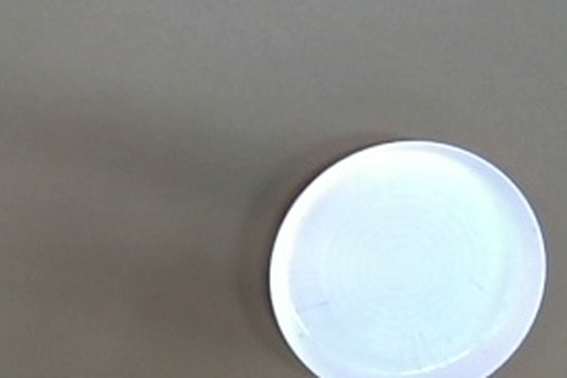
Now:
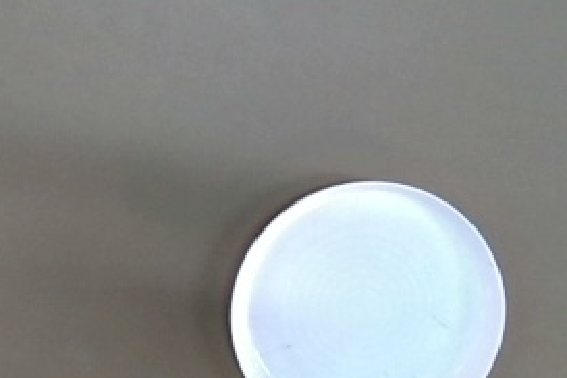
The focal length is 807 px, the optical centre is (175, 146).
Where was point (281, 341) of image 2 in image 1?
[319, 298]
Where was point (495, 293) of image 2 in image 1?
[536, 258]
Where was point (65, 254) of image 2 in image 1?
[105, 203]
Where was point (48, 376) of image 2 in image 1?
[83, 325]
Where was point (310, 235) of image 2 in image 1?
[353, 194]
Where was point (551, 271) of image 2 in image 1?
out of view
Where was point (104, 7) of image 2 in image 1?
out of view
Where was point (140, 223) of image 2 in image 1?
[182, 175]
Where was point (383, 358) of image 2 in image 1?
[419, 319]
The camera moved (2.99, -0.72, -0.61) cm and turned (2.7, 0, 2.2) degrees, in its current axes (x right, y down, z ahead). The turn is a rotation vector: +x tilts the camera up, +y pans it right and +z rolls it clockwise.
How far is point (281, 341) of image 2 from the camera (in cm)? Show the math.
Same point in image 1: (319, 298)
Lens distortion: small
Without the rotation = (319, 298) rotated by (-2.7, 0, -2.2) degrees = (327, 332)
Shift in x = 327 − 281 = 46 px
Pixels from centre = 327 − 175 = 152 px
Depth = (focal length × move right − pixels from centre × move ahead) ÷ shift = (807 × 2.99 − 152 × (-0.61)) ÷ 46 = (2412.93 − (-92.72)) ÷ 46 = 2505.65 ÷ 46 = 54.5 cm
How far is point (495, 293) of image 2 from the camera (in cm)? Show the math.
Same point in image 1: (536, 258)
Lens distortion: small
Without the rotation = (536, 258) rotated by (-2.7, 0, -2.2) degrees = (543, 283)
Shift in x = 543 − 495 = 48 px
Pixels from centre = 543 − 175 = 368 px
Depth = (focal length × move right − pixels from centre × move ahead) ÷ shift = (807 × 2.99 − 368 × (-0.61)) ÷ 48 = (2412.93 − (-224.48)) ÷ 48 = 2637.41 ÷ 48 = 54.9 cm
